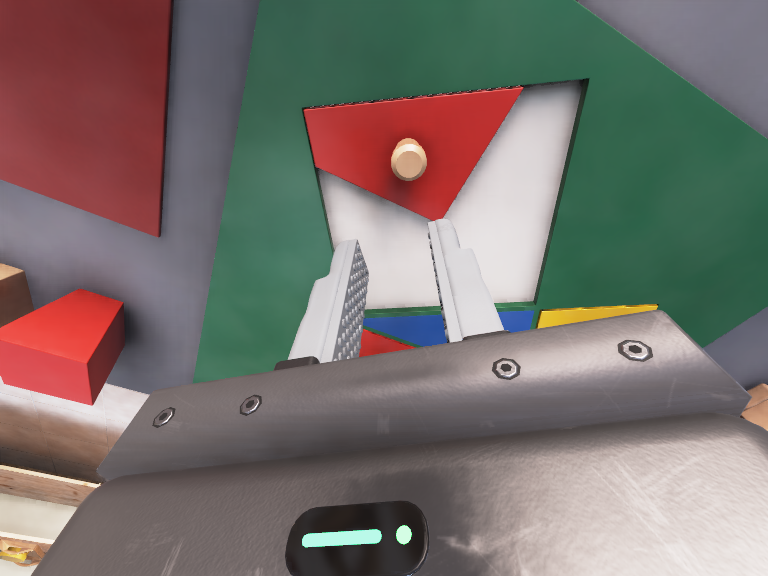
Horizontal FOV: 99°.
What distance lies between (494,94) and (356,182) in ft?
0.232

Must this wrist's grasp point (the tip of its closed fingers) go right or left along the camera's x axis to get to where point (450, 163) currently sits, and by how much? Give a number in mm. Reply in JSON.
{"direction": "right", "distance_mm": 26}

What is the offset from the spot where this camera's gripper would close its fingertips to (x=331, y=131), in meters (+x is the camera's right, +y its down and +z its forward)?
(-0.030, -0.053, -0.004)

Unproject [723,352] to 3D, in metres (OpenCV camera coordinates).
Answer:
(0.257, 0.049, 0.246)

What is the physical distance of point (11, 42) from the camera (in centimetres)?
14.4

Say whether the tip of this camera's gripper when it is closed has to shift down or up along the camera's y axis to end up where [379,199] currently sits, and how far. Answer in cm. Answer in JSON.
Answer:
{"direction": "up", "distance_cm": 2.8}

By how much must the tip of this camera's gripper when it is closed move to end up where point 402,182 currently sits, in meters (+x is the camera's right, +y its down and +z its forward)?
(0.003, -0.034, 0.009)

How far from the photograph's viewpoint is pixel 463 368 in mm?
60

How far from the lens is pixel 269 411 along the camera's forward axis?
0.064 m

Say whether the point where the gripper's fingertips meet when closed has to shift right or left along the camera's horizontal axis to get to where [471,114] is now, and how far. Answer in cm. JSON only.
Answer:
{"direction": "right", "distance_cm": 3.2}

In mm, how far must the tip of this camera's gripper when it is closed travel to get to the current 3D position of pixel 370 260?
45

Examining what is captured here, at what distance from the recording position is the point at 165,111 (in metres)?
0.159

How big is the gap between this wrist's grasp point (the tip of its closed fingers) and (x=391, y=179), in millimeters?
36

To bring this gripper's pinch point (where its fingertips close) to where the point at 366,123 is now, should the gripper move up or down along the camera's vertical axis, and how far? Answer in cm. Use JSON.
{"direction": "up", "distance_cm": 5.5}

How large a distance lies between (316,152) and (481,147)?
0.076 meters

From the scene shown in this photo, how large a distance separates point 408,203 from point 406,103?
4.5 centimetres

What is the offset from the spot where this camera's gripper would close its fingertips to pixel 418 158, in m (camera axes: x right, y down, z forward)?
(0.008, -0.035, -0.018)

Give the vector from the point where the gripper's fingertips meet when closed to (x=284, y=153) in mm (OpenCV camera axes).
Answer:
(-53, -46, 3)

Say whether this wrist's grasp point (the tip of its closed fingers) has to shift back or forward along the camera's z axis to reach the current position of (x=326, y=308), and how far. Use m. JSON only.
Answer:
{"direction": "back", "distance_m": 0.043}

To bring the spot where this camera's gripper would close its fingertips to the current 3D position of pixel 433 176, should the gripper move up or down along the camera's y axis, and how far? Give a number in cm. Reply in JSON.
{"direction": "up", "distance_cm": 3.6}
